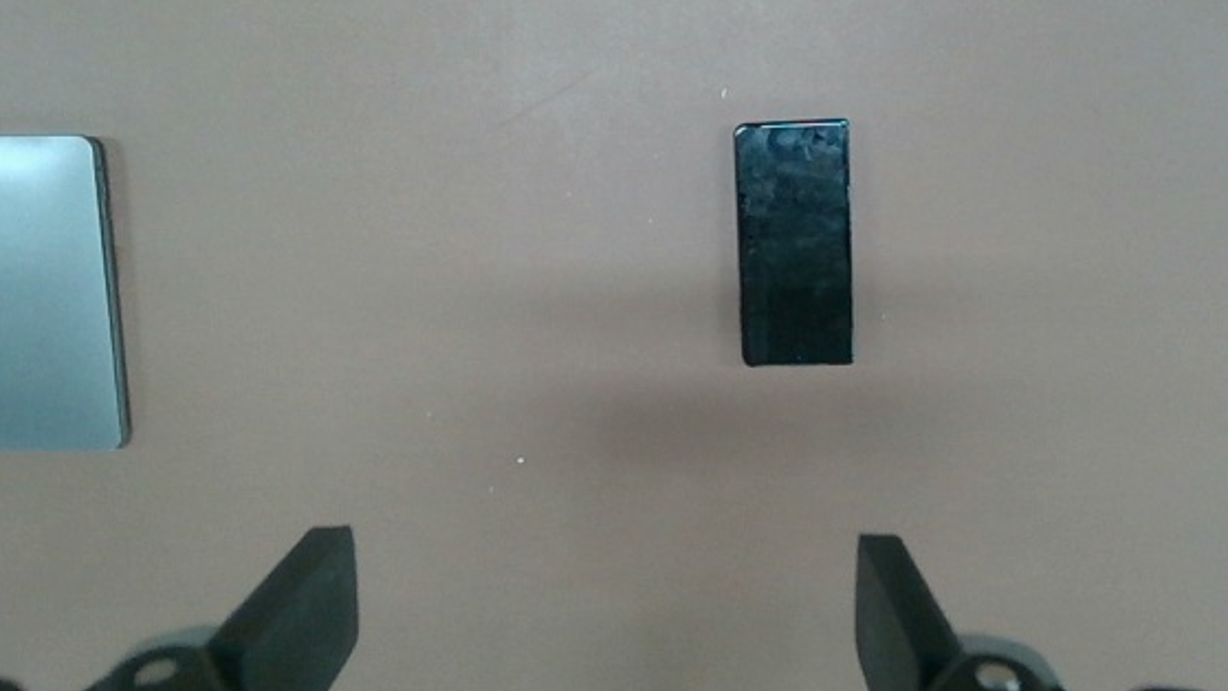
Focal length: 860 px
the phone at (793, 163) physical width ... 2.8 inches
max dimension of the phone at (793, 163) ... 6.1 inches
